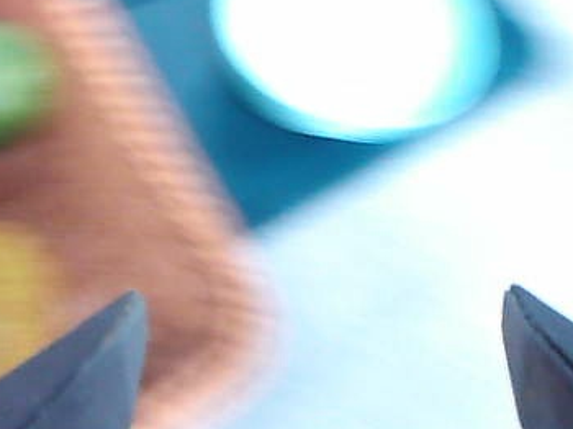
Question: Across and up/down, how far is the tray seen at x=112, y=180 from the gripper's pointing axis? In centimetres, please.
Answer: Left by 9.5 cm and down by 6.4 cm.

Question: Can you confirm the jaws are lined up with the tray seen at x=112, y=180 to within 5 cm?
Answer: Nope.

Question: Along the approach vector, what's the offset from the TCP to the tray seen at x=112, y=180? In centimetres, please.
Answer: 19.4 cm.

